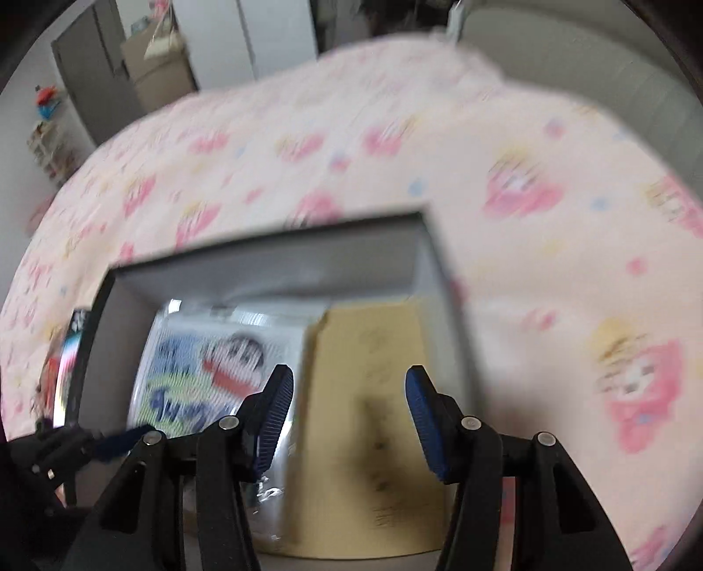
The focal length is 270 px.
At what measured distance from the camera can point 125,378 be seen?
0.198m

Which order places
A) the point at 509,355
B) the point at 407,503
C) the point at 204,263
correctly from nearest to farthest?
1. the point at 407,503
2. the point at 509,355
3. the point at 204,263

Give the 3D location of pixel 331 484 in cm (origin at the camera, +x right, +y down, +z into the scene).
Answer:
(-1.3, 14.0, 17.0)

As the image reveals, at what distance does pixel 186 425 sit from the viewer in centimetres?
18.5

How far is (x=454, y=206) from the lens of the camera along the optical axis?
0.873ft

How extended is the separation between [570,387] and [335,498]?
0.192 meters

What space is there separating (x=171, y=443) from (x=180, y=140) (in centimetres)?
70.5

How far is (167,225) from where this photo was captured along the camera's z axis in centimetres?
35.7

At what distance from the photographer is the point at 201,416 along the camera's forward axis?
0.188m

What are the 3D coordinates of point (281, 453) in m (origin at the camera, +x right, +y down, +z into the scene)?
(-0.049, 0.114, 0.173)

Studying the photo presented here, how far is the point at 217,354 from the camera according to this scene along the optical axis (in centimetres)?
21.3

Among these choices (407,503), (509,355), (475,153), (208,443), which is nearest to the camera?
(208,443)

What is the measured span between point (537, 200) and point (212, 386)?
35.2 cm

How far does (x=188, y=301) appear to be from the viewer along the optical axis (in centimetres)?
25.7

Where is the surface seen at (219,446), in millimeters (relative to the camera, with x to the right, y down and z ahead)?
(-38, 43, 65)

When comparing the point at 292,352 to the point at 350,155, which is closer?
the point at 292,352

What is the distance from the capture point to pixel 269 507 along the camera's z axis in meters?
0.150

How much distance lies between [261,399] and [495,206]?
27.2 cm

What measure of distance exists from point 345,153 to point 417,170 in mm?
112

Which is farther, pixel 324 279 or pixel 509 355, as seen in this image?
pixel 324 279

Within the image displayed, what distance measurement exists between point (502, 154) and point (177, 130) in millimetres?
783

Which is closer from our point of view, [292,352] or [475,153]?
[292,352]

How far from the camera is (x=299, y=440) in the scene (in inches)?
7.43
